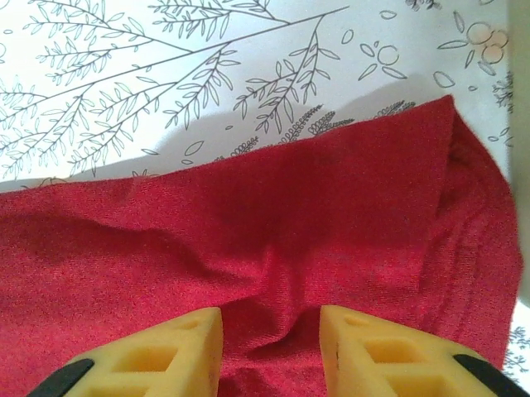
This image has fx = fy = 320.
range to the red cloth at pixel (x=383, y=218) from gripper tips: 60 mm
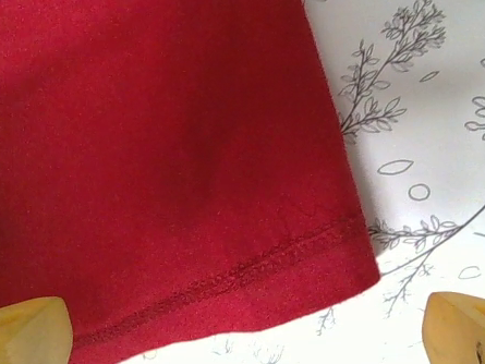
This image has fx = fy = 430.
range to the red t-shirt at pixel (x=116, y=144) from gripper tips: 105 mm
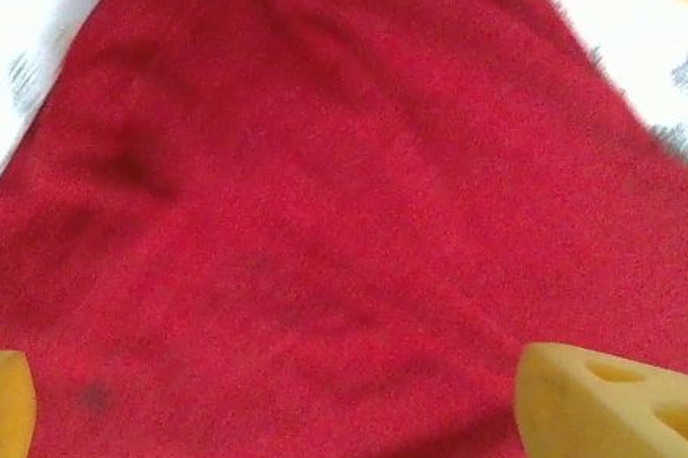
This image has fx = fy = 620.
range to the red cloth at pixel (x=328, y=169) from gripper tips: 127 mm
